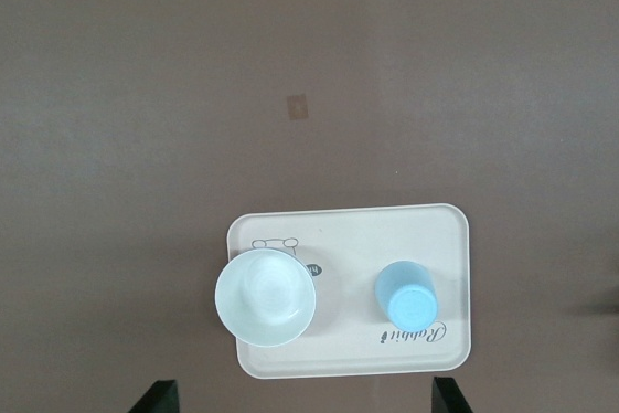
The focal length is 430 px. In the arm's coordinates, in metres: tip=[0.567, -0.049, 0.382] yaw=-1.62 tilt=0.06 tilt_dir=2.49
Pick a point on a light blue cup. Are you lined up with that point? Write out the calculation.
Light blue cup: pixel (405, 294)
Where the gripper would land: (337, 231)
Offset right in the picture ≈ 0.077 m
Offset up in the picture ≈ -0.058 m
Picture right, in the arm's axes = (cos(yaw), sin(yaw)) = (cos(-1.62), sin(-1.62)) = (-0.049, -0.999)
Picture up, in the arm's axes = (-sin(yaw), cos(yaw)) = (0.999, -0.049)
Move = offset right × picture right + offset up × picture up = 0.077 × (-0.049, -0.999) + (-0.058) × (0.999, -0.049) = (-0.062, -0.074) m
New position = tip + move = (0.567, -0.049) + (-0.062, -0.074) = (0.505, -0.123) m
Length of the move = √((-0.062)² + (-0.074)²) = 0.097 m
Lined up (within 0.02 m)? 0.097 ≥ 0.02, so no
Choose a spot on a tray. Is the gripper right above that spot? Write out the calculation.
Tray: pixel (344, 246)
Where the gripper would land: (337, 231)
Offset right in the picture ≈ 0.010 m
Offset up in the picture ≈ -0.021 m
Picture right, in the arm's axes = (cos(yaw), sin(yaw)) = (cos(-1.62), sin(-1.62)) = (-0.049, -0.999)
Picture up, in the arm's axes = (-sin(yaw), cos(yaw)) = (0.999, -0.049)
Move = offset right × picture right + offset up × picture up = 0.010 × (-0.049, -0.999) + (-0.021) × (0.999, -0.049) = (-0.021, -0.009) m
New position = tip + move = (0.567, -0.049) + (-0.021, -0.009) = (0.546, -0.058) m
Length of the move = √((-0.021)² + (-0.009)²) = 0.023 m
Lined up (within 0.02 m)? 0.023 ≥ 0.02, so no
